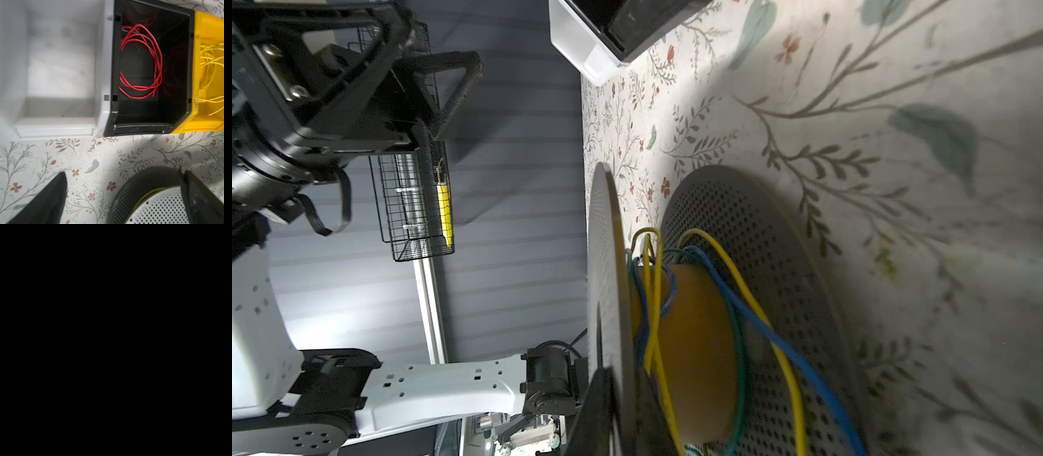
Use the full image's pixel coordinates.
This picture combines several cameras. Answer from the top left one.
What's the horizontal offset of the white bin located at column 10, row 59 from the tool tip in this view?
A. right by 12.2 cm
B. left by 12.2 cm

B

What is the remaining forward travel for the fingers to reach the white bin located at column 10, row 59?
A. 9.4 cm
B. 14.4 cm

A

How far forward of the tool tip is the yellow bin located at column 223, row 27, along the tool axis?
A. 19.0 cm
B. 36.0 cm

A

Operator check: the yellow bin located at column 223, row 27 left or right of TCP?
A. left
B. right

B

